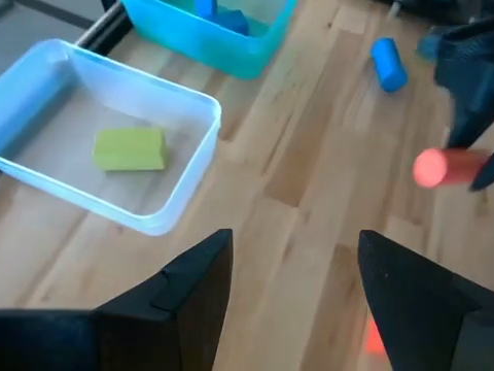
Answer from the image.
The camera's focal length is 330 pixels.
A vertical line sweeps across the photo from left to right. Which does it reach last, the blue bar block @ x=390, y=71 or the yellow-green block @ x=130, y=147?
the blue bar block

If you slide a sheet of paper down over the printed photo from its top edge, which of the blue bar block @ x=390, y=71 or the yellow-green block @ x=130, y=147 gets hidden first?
the blue bar block

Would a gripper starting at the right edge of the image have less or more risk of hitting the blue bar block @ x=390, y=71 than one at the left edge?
more

